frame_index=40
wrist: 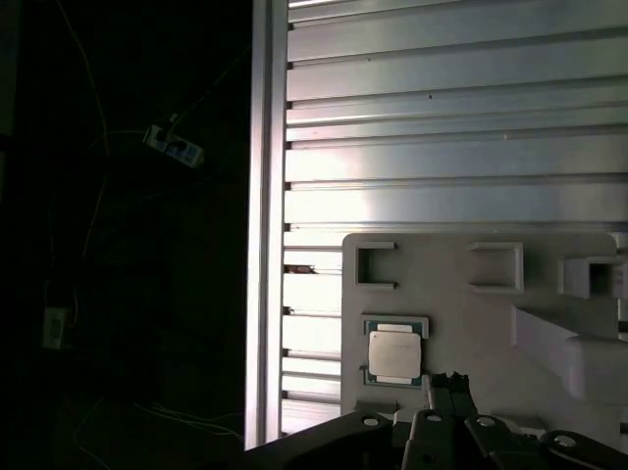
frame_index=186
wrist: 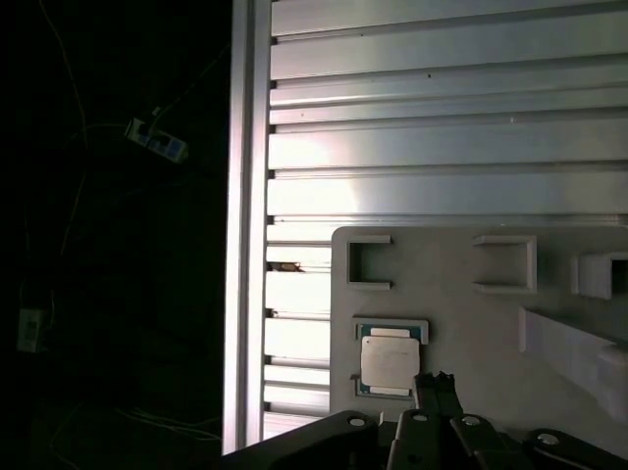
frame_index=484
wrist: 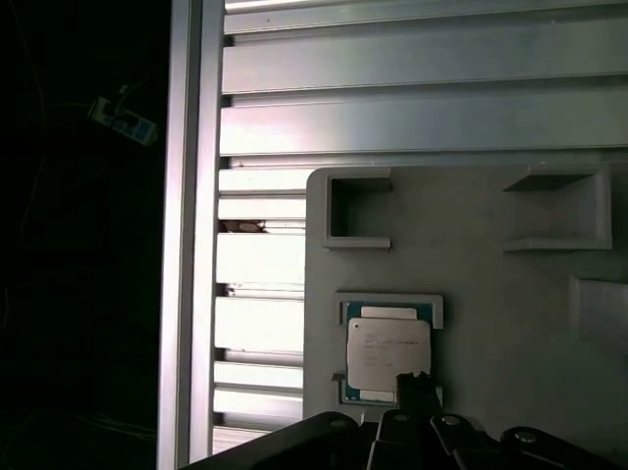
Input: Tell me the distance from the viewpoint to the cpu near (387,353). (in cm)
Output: The depth is 20.1cm.
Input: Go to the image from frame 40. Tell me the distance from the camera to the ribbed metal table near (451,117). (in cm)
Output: Estimated at 33.7cm.
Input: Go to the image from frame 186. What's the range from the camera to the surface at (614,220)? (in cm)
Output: Around 27.4cm.
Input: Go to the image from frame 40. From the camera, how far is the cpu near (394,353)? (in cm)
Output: The camera is 32.2cm from the cpu near (394,353).
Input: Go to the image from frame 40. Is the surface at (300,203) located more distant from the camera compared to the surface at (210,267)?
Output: No
